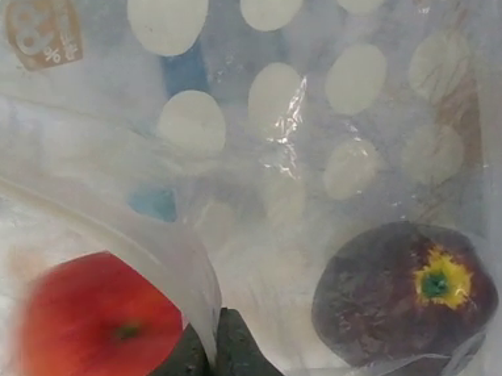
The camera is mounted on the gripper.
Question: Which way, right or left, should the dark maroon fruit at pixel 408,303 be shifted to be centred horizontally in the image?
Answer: left

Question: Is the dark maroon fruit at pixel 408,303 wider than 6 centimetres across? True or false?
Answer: true

